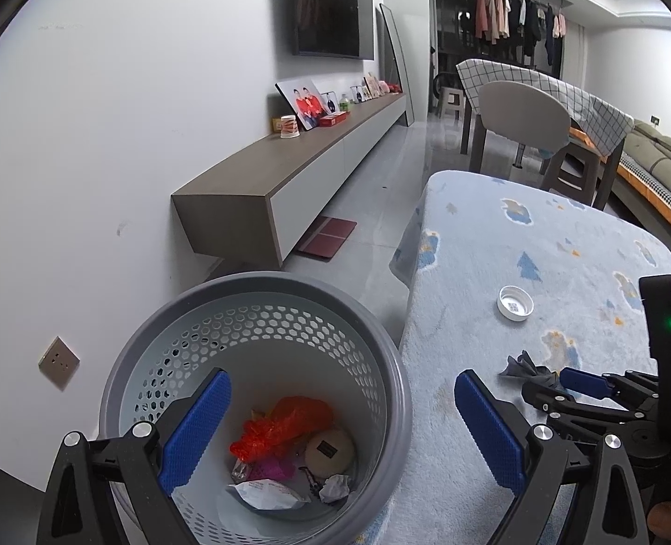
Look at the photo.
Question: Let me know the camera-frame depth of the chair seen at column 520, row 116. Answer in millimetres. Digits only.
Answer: 732

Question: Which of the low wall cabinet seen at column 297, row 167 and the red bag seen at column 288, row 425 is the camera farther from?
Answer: low wall cabinet

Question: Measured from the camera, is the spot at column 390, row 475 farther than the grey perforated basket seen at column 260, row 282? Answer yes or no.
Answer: no

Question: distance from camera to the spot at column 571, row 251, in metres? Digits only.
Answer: 0.320

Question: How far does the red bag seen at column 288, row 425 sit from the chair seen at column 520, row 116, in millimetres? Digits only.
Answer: 1105

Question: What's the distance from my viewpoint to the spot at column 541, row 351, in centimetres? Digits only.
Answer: 20.9

